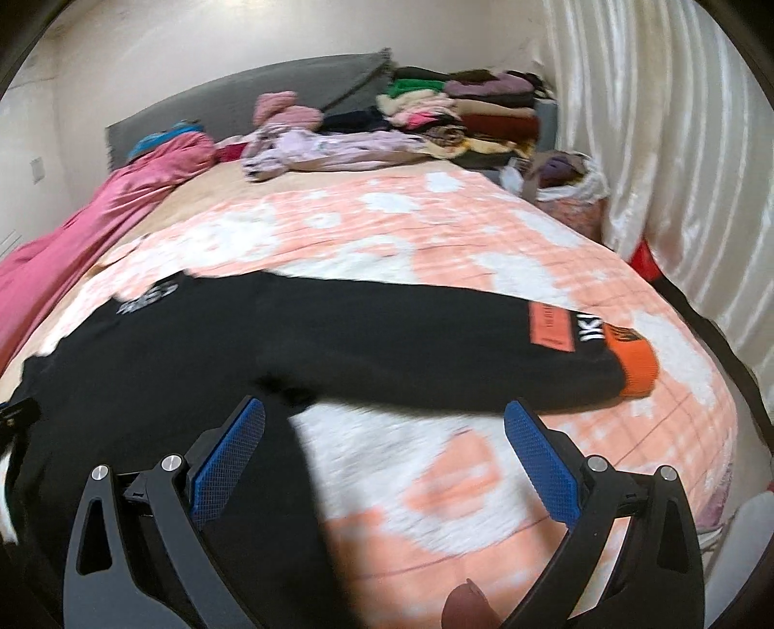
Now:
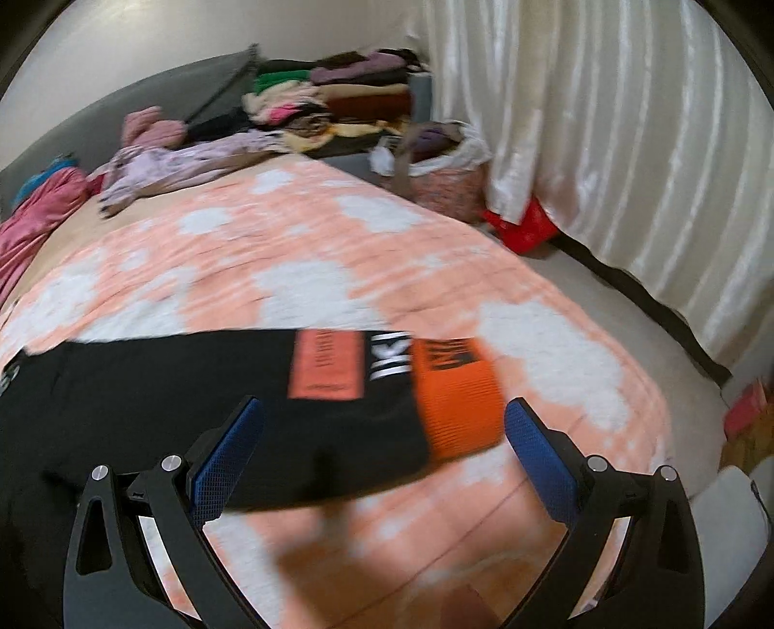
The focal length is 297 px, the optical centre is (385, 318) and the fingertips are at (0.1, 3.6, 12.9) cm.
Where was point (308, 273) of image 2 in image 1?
[518, 264]
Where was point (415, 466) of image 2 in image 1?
[609, 398]
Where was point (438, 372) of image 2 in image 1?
[620, 342]
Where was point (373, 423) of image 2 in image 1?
[590, 363]
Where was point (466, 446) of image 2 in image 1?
[636, 389]
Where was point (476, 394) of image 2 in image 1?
[642, 359]
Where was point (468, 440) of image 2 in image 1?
[638, 385]
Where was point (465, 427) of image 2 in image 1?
[637, 376]
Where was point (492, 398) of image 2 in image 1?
[651, 363]
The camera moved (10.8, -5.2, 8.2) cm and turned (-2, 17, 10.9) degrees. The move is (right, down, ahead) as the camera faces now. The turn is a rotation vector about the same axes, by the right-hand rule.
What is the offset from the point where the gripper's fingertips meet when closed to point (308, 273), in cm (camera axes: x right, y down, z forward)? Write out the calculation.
In image 1: (518, 264)
Lens distortion: too large to triangulate
Depth by eye ~ 25.8 cm
Right of the camera ~ -6.9 cm
Down from the camera ~ -4.0 cm
Offset = (right, down, depth) - fingertips = (-6.9, -4.0, 25.8) - (0.1, 3.6, 12.9) = (-7.0, -7.6, 12.9) cm
If I closed now, would that point be between the fingertips? no
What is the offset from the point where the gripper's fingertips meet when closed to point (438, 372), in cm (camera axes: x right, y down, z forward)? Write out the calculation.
In image 1: (620, 342)
Lens distortion: too large to triangulate
Depth by eye ~ 16.9 cm
Right of the camera ~ 3.1 cm
Down from the camera ~ 3.2 cm
Offset = (right, down, depth) - fingertips = (3.1, 3.2, 16.9) - (0.1, 3.6, 12.9) = (3.0, -0.4, 4.0) cm
If I closed now, would that point be between the fingertips? no
